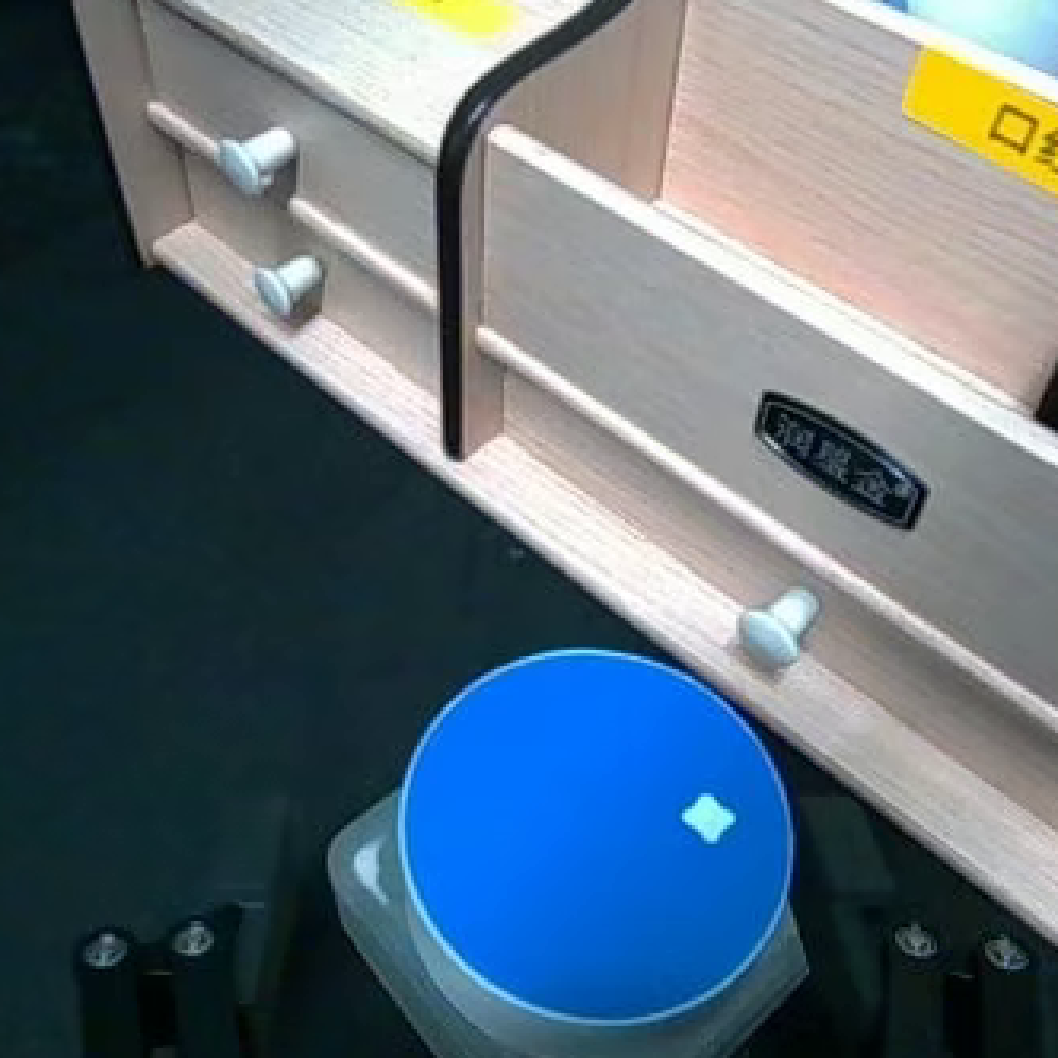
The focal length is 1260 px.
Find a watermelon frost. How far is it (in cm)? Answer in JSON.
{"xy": [600, 830], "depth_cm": 16.9}
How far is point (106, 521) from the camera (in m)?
0.271
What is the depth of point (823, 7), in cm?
22.0
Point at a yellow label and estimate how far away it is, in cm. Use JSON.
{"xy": [1037, 132], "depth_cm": 20.4}
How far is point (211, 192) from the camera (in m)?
0.308
